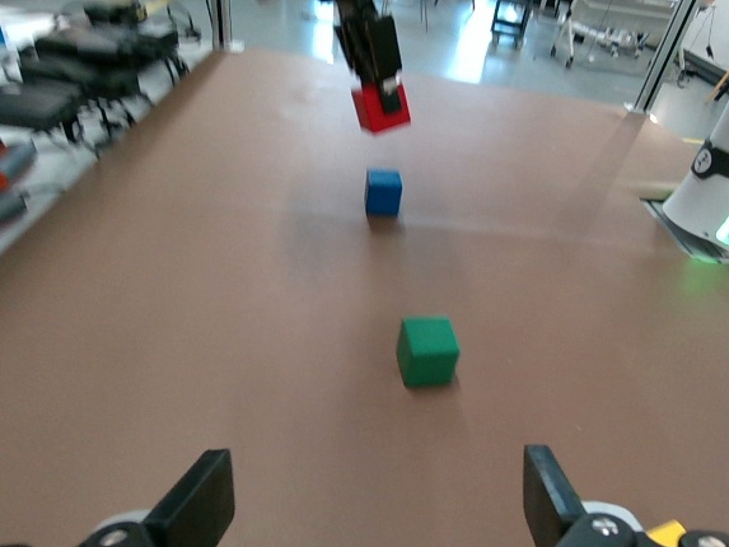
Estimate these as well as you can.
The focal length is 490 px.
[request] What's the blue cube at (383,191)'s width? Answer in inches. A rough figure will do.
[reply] Best guess: 2 in.
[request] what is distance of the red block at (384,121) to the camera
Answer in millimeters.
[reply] Approximately 583 mm.
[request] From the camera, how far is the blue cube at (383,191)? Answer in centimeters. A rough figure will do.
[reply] Roughly 72 cm.
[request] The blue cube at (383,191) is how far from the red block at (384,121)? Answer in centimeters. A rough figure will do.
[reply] It's about 15 cm.
